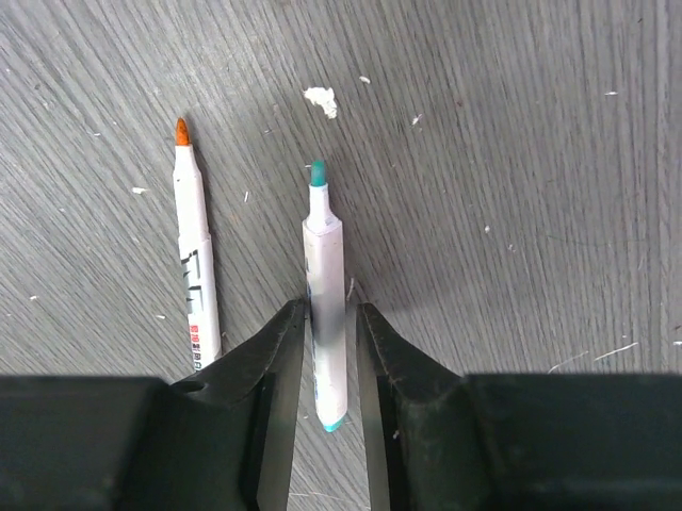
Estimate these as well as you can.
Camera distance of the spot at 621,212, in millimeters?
138 millimeters
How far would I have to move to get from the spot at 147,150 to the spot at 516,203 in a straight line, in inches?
4.5 inches
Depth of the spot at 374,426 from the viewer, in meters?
0.085 meters
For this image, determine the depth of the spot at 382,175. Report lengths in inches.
5.1 inches
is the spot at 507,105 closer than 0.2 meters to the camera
Yes
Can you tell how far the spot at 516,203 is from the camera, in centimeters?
13.5 centimeters
